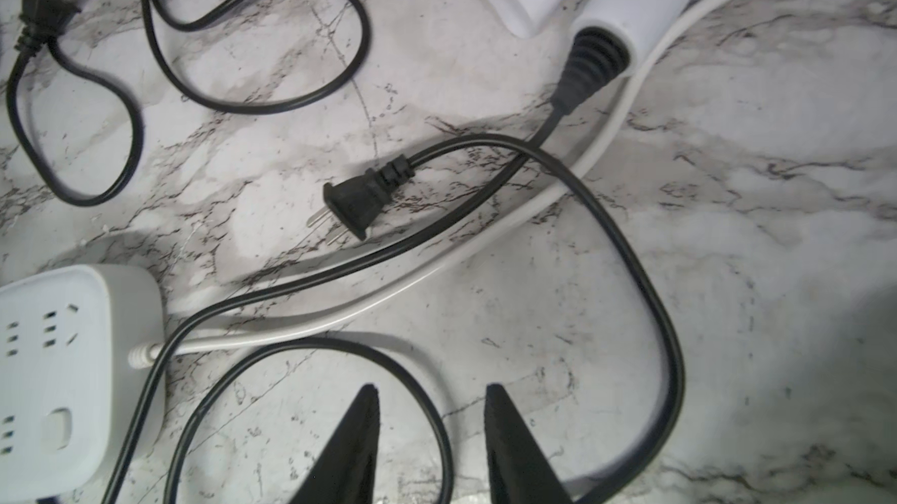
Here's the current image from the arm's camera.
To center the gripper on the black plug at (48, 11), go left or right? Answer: left
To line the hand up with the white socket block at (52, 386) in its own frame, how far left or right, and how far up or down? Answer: left: 0.18 m, down: 0.05 m
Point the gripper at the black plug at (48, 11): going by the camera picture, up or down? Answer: up
